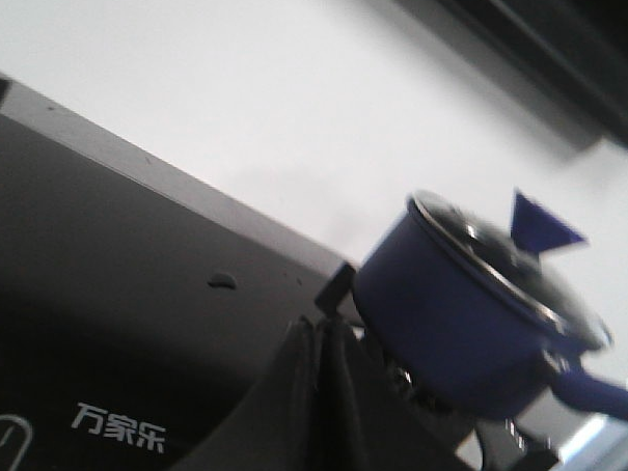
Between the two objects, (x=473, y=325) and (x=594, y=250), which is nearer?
(x=473, y=325)

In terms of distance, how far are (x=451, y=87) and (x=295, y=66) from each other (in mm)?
179

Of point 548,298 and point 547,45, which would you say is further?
point 547,45

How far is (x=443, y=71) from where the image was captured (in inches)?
22.02

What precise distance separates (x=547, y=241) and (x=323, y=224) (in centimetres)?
32.2

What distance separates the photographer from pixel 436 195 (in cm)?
63.6

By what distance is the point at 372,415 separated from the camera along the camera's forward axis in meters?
0.08

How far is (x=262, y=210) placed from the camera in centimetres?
60.7

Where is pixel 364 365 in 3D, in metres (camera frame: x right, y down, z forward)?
(0.009, 0.023, 0.092)

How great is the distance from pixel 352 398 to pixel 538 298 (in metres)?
0.26

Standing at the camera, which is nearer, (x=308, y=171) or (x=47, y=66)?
(x=47, y=66)

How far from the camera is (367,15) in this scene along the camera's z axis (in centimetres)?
51.7

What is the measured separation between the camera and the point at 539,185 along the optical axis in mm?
653

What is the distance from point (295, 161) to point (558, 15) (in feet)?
1.02

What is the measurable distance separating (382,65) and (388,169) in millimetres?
123

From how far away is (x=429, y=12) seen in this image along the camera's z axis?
1.728 feet

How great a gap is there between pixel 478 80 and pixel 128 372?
18.65 inches

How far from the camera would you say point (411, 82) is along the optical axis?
0.56 meters

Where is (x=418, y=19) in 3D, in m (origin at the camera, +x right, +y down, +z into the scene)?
(0.110, -0.227, 0.528)

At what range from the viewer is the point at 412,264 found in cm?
33.1

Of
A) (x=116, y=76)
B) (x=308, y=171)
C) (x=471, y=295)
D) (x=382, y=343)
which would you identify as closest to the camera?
(x=471, y=295)

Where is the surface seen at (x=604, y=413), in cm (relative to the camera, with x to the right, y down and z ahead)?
(15.6, 9.5, 28.0)

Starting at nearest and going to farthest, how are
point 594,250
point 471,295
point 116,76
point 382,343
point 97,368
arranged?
point 97,368
point 471,295
point 382,343
point 116,76
point 594,250
